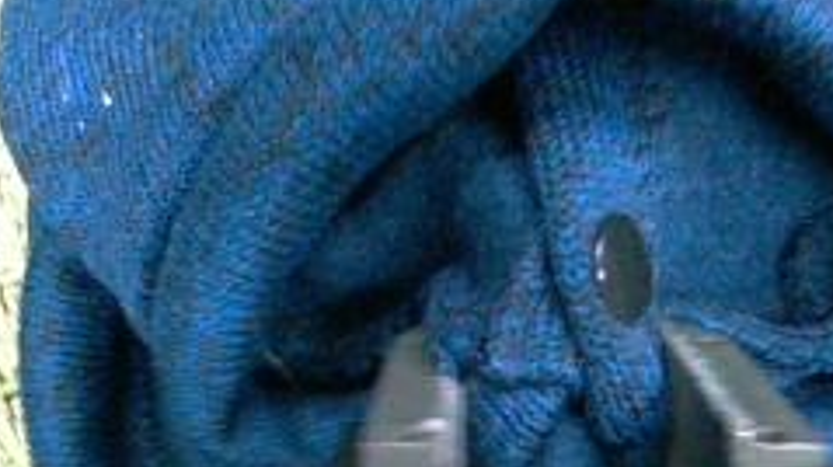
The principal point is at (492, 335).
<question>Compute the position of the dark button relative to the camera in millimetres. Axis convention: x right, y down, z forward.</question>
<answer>(16, -8, 91)</answer>
